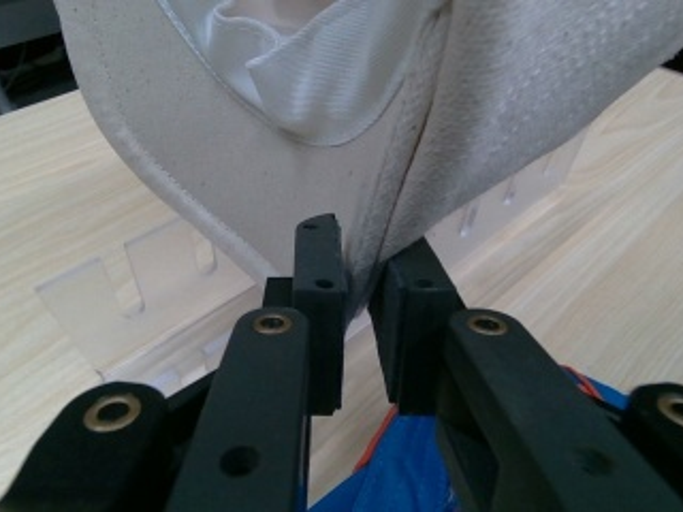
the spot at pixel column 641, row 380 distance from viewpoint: 22.6 centimetres
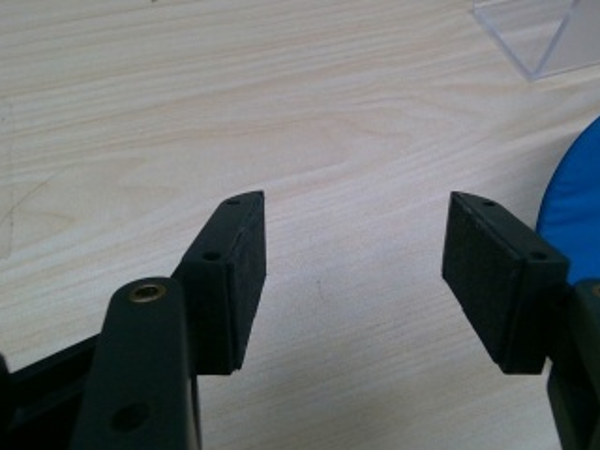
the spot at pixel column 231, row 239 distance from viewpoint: 8.4 centimetres
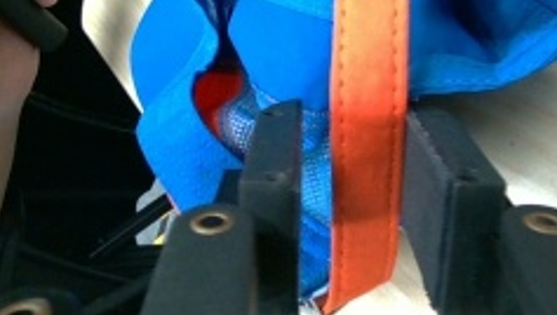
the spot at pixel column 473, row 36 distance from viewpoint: 10.7 centimetres
